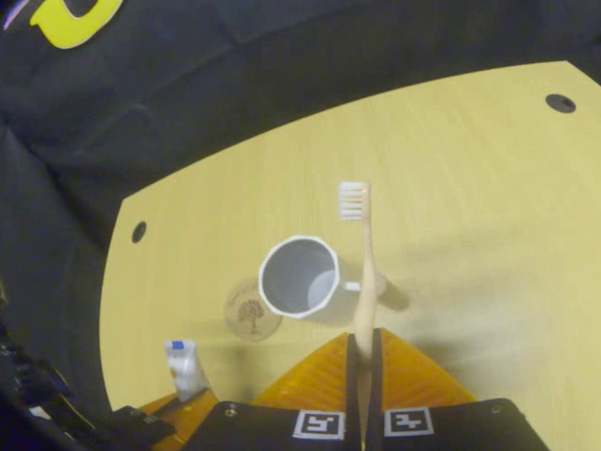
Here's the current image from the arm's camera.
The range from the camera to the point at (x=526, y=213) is 26.2 cm.
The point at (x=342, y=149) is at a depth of 45.2 cm.
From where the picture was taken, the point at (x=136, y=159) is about 77.2 cm away.
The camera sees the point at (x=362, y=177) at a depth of 40.4 cm.
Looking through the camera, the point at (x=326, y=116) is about 52.1 cm away.
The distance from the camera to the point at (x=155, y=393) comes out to 37.4 cm.
